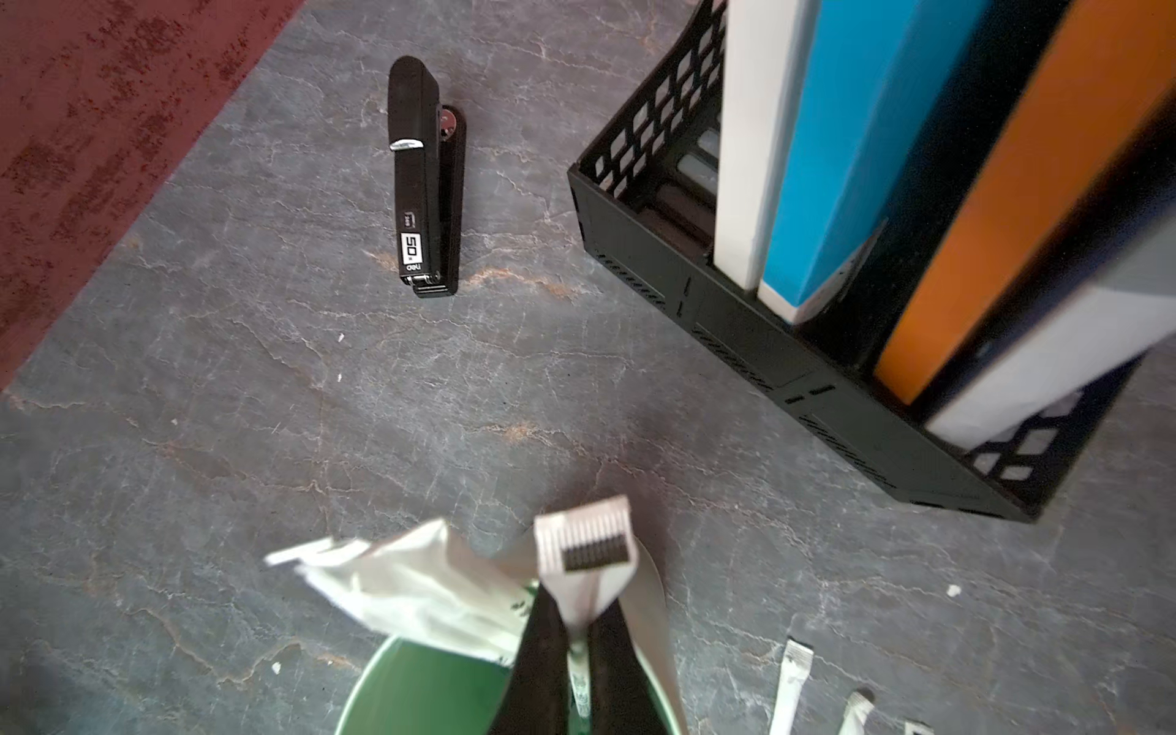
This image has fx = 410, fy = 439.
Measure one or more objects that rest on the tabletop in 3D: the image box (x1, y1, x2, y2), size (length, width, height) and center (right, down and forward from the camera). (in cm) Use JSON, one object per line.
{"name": "black stapler", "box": [387, 56, 466, 298], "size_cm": [15.1, 3.4, 6.0], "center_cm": [-11.5, -12.6, 29.4]}

